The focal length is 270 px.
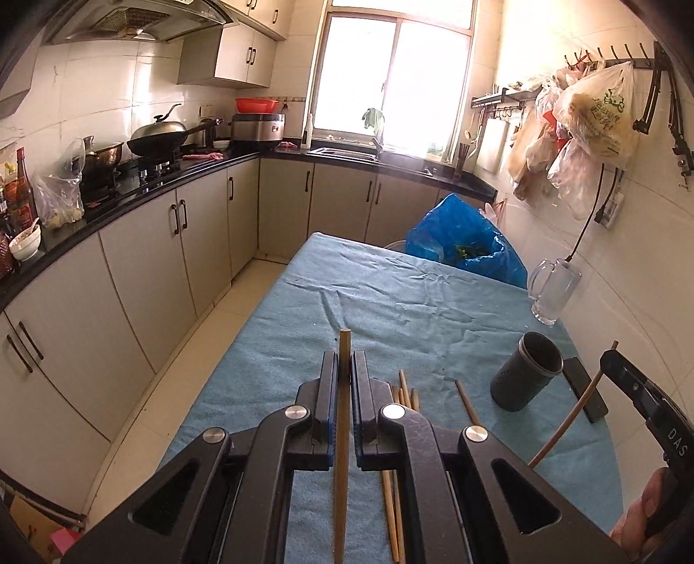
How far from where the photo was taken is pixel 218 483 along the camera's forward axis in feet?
0.170

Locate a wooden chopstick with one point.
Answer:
(342, 429)

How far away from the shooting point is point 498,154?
1242 mm

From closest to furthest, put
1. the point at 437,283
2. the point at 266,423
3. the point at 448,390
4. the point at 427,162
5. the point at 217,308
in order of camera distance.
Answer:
1. the point at 266,423
2. the point at 448,390
3. the point at 437,283
4. the point at 217,308
5. the point at 427,162

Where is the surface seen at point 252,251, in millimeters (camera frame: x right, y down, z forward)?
(-638, -271, 1764)

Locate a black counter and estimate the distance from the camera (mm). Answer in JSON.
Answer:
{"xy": [143, 191], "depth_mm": 694}

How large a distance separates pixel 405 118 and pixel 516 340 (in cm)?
189.2

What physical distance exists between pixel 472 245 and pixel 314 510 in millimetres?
936

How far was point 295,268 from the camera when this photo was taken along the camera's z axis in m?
0.525

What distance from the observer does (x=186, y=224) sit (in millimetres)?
961

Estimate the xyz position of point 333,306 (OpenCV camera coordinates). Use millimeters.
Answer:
(-19, 27, 453)

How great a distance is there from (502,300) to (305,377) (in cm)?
49.9

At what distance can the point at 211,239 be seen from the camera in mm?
1205

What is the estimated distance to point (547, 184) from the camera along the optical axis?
0.761 metres

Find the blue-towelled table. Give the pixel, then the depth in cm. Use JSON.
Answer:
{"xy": [382, 303], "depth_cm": 48.2}

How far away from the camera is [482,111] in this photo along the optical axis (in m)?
1.291

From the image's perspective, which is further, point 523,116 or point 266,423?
point 523,116

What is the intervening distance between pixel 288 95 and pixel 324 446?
2.233 m

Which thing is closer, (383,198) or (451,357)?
(451,357)

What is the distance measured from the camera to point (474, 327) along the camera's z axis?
1.530ft
